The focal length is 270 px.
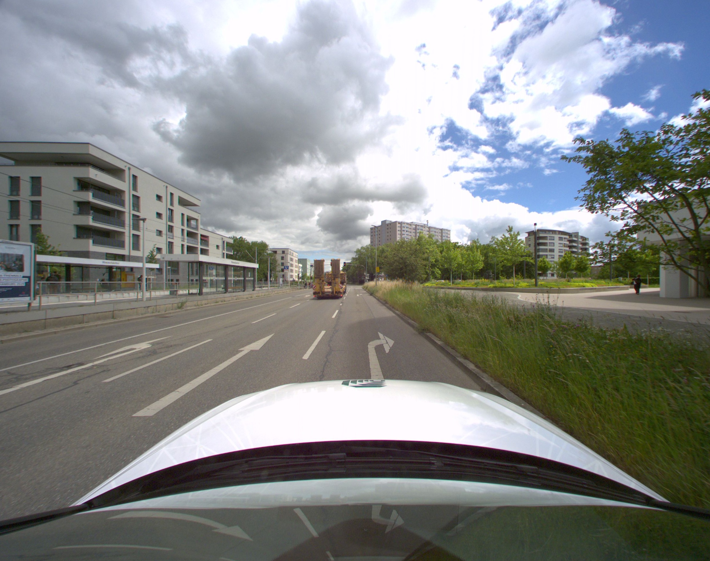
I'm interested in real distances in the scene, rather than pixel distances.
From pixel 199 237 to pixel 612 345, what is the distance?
63.7 metres

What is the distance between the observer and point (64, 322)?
30.6 feet

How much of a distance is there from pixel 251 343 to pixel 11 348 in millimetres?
6023

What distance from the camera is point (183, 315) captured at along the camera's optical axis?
44.3ft

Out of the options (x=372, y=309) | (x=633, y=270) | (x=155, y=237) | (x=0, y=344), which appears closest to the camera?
(x=633, y=270)

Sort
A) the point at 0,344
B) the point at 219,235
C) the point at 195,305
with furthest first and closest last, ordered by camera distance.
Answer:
the point at 219,235 > the point at 195,305 > the point at 0,344

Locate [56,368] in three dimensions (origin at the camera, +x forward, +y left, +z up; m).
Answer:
(5.02, 5.75, -1.67)

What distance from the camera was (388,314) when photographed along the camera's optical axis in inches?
464

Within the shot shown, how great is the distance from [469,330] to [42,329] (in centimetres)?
1301

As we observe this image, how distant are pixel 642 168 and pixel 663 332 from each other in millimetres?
2520

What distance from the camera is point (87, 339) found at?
7.69 meters

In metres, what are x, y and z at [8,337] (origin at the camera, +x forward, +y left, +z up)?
(7.52, 9.95, -1.65)

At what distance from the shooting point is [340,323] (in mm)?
9803

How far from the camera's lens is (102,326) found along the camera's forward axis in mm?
10077

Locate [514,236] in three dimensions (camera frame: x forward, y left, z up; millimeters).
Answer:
(26254, -15293, 4118)

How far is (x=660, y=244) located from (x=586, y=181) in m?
1.42

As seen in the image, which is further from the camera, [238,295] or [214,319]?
[238,295]

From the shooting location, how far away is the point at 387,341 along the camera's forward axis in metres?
6.71

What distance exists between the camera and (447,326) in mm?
6499

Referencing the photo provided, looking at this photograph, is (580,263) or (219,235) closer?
(580,263)

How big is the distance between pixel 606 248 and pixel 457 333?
2.75 metres

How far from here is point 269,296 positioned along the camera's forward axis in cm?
3038

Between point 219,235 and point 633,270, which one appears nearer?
point 633,270
